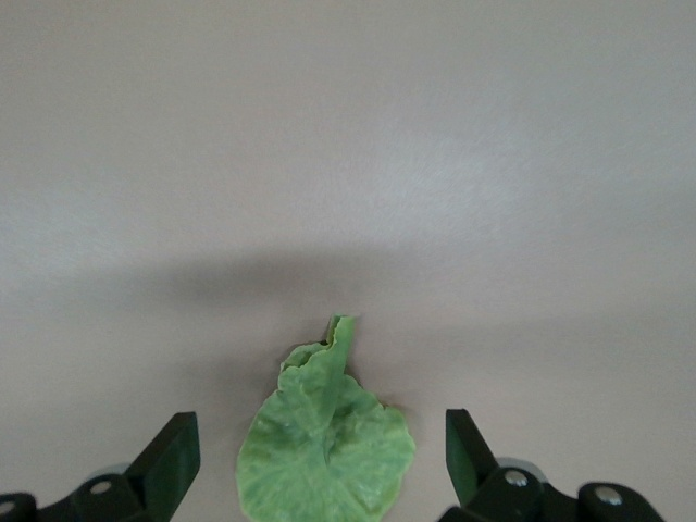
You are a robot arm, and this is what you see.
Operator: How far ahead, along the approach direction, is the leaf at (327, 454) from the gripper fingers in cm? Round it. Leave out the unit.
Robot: 10
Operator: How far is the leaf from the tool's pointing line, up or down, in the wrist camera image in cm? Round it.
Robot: down: 7
